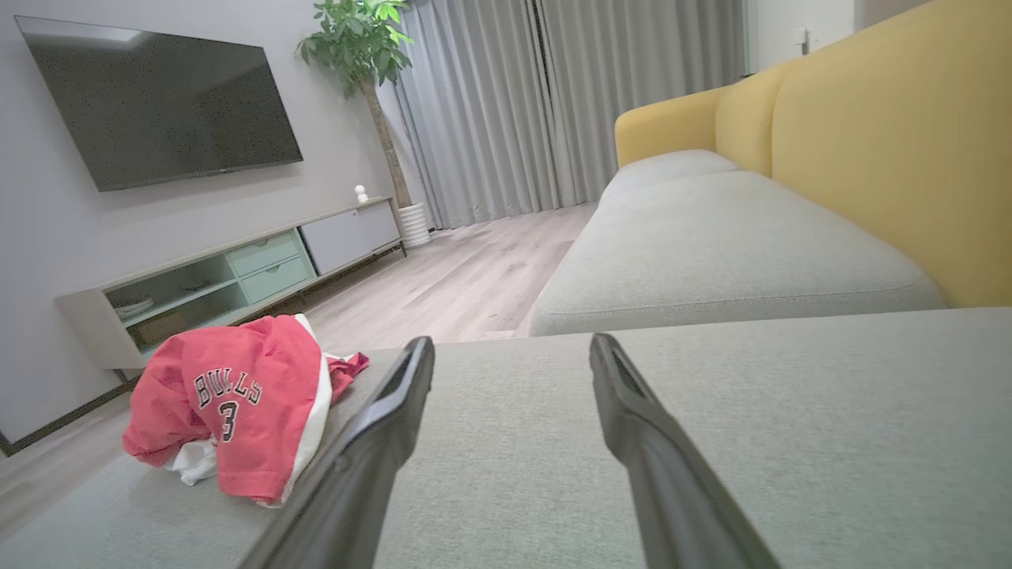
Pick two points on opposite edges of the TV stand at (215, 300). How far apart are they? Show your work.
True size ≈ 192.0 cm
Opposite edges: (82, 343), (402, 241)
Apparent size = √((402 - 82)² + (343 - 241)²) = 336 px
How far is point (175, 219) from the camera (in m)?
1.954
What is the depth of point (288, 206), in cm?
257.7
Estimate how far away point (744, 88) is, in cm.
157.0
